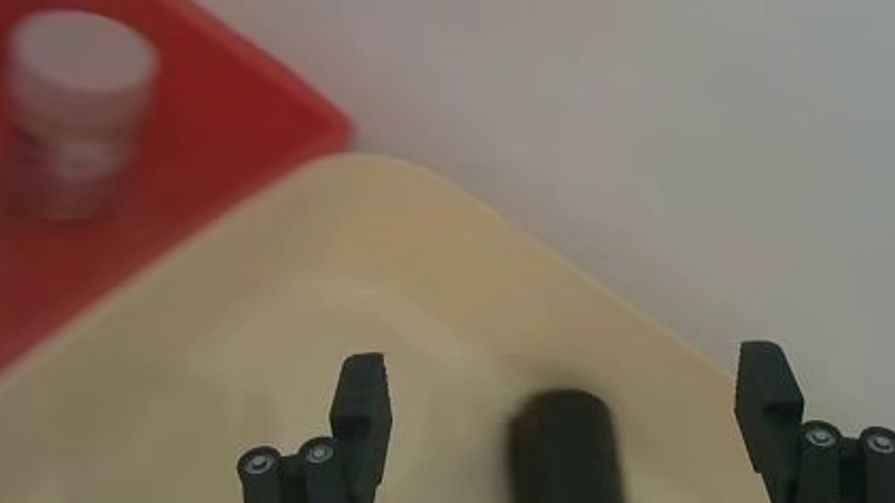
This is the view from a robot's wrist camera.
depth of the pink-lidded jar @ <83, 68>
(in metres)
0.313
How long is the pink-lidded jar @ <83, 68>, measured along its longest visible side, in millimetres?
83
